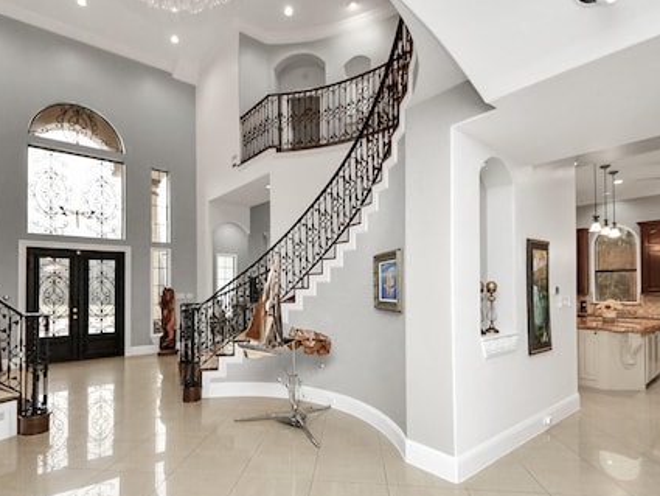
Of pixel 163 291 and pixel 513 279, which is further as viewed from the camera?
pixel 163 291

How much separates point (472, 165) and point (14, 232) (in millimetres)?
8713

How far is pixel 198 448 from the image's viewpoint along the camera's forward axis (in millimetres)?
3560

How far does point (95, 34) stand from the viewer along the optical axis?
30.2 ft

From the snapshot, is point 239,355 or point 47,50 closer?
point 239,355

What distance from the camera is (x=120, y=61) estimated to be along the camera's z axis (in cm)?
962

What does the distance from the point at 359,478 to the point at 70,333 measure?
7753 mm

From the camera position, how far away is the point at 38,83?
332 inches

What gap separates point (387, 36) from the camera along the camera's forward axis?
8960mm

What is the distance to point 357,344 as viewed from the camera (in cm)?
465

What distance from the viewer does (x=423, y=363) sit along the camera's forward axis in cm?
340

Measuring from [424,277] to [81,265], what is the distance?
320 inches

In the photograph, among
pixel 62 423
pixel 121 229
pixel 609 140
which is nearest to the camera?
pixel 609 140

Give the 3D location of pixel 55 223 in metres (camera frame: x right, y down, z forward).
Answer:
(-5.96, -0.50, 8.32)

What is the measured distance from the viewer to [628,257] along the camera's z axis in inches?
359

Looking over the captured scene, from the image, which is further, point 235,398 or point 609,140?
point 235,398

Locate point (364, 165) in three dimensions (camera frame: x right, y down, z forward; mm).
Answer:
(443, -1082, 5462)

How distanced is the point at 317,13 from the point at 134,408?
28.4ft

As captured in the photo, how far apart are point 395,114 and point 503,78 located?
2.38 metres

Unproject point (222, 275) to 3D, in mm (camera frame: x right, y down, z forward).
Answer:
(-2942, 803, 10561)

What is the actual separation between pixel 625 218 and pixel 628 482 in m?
7.77

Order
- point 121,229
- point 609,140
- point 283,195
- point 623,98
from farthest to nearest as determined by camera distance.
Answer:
point 121,229
point 283,195
point 609,140
point 623,98

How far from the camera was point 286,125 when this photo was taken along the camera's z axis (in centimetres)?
863
